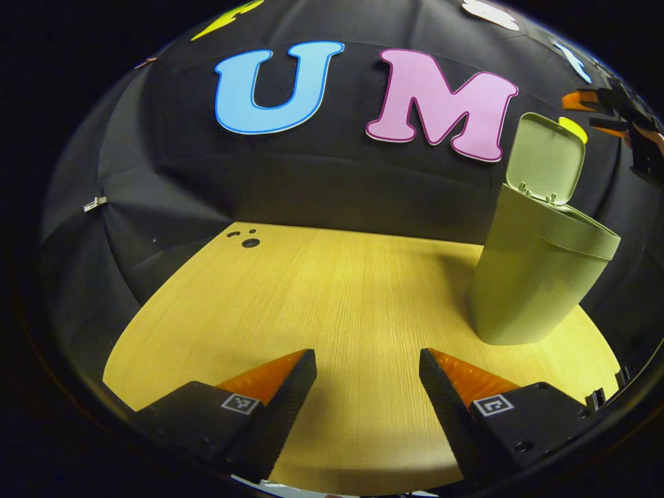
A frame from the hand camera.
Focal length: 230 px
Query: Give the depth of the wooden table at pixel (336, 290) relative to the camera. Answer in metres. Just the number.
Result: 0.455
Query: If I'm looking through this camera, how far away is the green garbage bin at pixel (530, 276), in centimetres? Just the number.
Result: 20.2
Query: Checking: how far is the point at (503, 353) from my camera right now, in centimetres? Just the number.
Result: 26.7
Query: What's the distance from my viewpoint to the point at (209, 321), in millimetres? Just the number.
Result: 352
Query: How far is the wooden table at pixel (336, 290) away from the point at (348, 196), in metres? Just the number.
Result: 0.291
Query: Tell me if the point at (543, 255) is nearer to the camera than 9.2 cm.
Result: no
